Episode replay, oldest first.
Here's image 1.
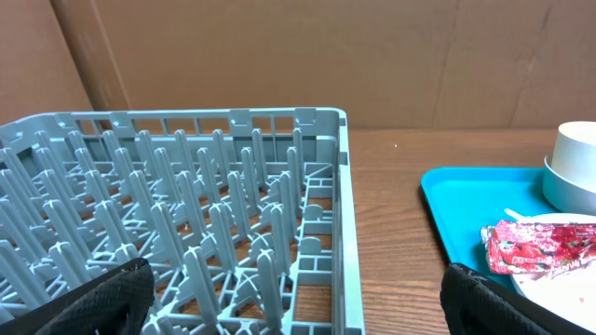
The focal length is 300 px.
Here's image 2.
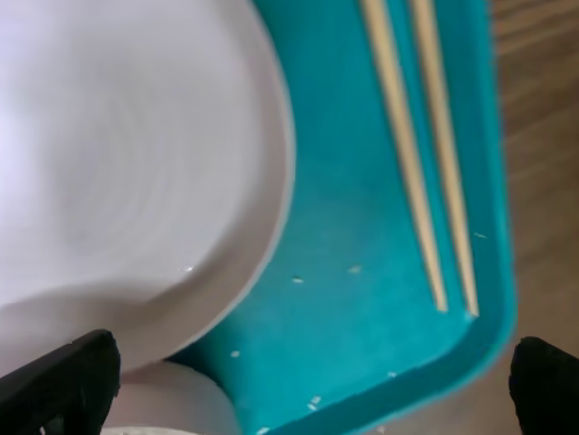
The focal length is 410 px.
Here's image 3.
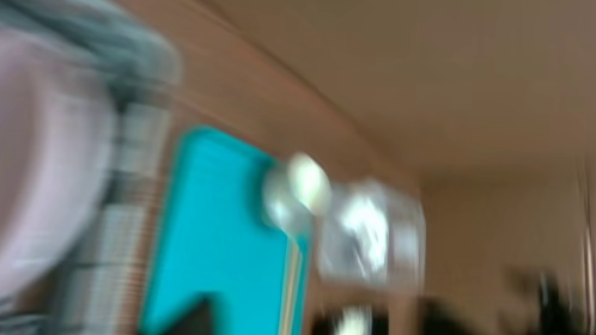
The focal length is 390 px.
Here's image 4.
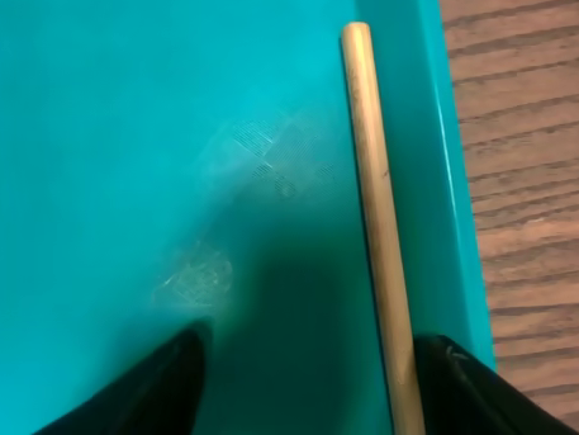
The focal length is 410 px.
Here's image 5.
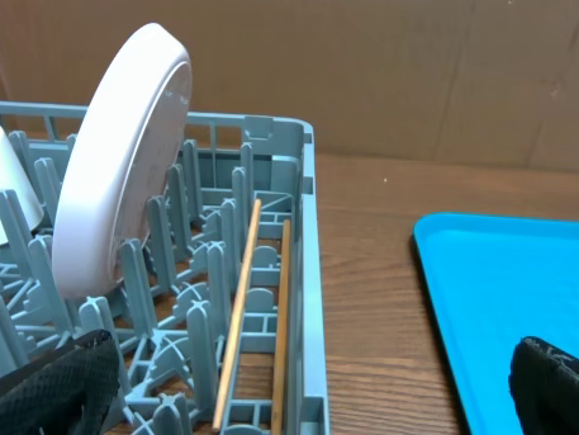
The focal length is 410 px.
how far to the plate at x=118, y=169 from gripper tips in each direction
Left 9.5 cm, up 0.2 cm and forward 11.5 cm

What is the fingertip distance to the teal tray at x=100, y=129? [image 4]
7.6 cm

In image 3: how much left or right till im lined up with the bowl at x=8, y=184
Left 19.6 cm

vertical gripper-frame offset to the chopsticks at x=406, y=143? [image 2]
Up 2.0 cm

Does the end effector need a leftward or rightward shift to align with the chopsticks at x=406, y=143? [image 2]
Right

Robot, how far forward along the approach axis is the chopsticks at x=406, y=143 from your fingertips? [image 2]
9.6 cm

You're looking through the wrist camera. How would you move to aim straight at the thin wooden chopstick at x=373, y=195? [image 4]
Right 1.5 cm and up 2.9 cm

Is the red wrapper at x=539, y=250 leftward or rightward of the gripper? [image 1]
Right

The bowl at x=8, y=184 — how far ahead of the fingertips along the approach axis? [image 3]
14.4 cm

